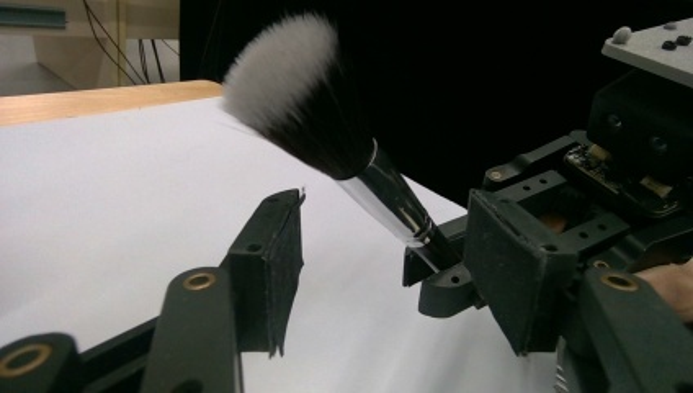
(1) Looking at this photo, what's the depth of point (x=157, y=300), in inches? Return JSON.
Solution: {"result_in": 8.9}
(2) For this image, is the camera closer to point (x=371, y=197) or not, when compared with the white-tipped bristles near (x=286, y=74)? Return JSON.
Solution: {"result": false}
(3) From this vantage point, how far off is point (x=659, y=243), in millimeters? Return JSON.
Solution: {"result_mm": 135}
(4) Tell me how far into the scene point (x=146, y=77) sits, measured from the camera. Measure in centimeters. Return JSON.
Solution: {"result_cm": 164.2}
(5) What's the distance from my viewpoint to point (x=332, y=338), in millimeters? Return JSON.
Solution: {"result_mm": 246}
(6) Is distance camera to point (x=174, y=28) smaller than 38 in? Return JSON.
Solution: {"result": false}
